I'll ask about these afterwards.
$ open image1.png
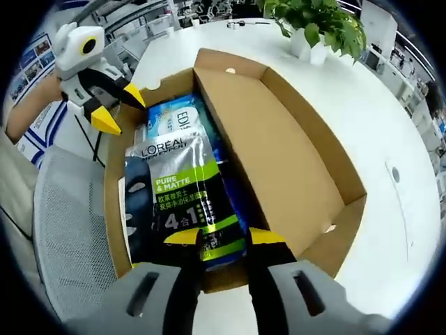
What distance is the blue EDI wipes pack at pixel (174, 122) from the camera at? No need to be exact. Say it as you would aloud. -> Twenty-two centimetres
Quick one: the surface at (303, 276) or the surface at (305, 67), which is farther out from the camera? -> The surface at (305, 67)
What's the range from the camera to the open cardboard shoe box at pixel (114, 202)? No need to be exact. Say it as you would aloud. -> Fourteen centimetres
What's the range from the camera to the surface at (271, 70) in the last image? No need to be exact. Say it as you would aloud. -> Twenty-four centimetres
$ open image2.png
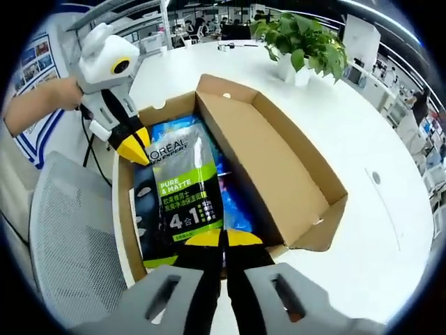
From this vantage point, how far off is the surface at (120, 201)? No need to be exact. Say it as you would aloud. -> Fourteen centimetres
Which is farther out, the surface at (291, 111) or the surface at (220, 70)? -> The surface at (220, 70)
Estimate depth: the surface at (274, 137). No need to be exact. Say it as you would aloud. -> Twenty-seven centimetres
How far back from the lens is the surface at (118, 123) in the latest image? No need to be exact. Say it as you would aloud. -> Fifteen centimetres
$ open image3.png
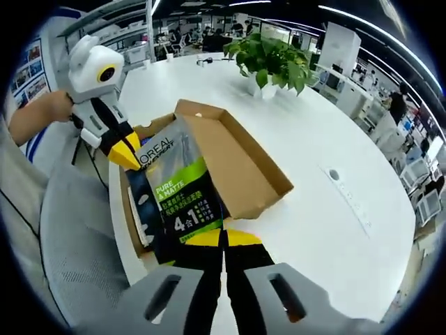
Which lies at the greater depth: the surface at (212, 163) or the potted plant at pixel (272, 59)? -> The potted plant at pixel (272, 59)
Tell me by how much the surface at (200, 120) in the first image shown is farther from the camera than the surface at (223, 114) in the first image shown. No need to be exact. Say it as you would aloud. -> Seven centimetres
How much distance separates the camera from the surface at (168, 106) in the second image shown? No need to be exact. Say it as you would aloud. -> Twenty-six centimetres
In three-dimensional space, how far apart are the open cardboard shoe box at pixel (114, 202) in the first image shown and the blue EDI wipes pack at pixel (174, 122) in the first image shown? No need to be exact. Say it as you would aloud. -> Fifteen centimetres
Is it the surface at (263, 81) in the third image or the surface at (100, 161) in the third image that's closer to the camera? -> The surface at (263, 81) in the third image
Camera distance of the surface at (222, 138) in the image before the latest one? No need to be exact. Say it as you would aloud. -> Nineteen centimetres
